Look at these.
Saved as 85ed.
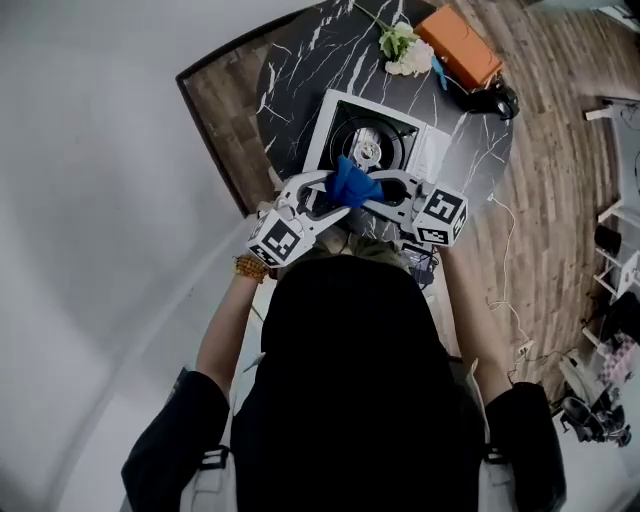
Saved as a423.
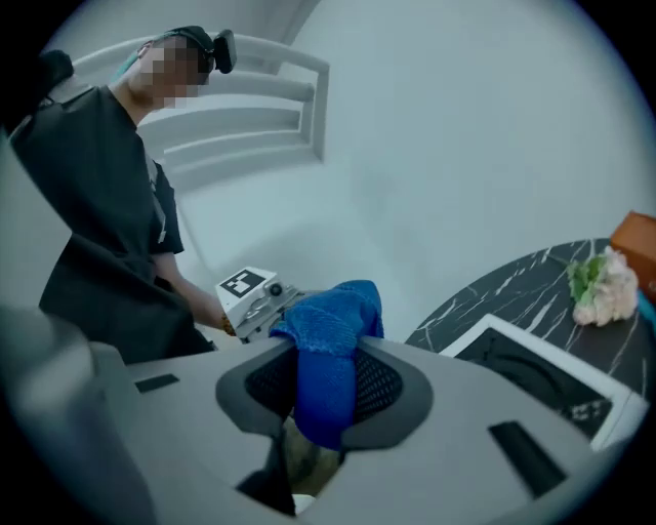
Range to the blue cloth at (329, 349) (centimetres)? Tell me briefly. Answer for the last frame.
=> 8.0 cm from the camera.
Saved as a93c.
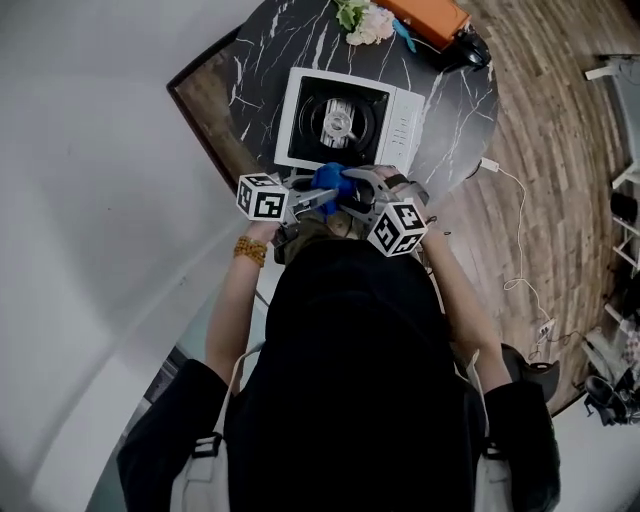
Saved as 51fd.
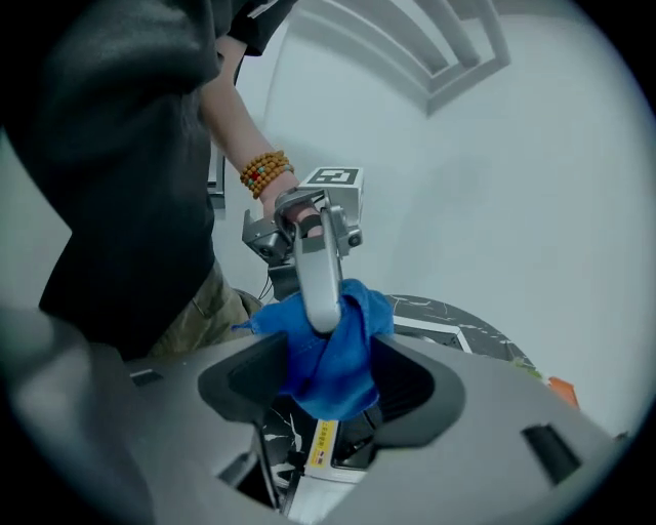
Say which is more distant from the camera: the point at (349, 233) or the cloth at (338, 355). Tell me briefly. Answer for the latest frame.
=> My answer is the point at (349, 233).
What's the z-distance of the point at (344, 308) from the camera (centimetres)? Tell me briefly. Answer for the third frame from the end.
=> The point at (344, 308) sits about 9.9 cm away.
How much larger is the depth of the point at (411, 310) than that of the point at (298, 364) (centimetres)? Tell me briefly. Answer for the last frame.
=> Estimated 33.7 cm.
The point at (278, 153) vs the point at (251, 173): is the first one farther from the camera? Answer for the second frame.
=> Yes
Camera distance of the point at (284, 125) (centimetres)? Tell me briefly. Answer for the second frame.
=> Roughly 98.1 cm from the viewpoint.
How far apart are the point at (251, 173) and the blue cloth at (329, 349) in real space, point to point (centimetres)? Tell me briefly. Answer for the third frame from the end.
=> 100.5 cm
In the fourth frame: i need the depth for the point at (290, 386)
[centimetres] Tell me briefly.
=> 8.4 cm.
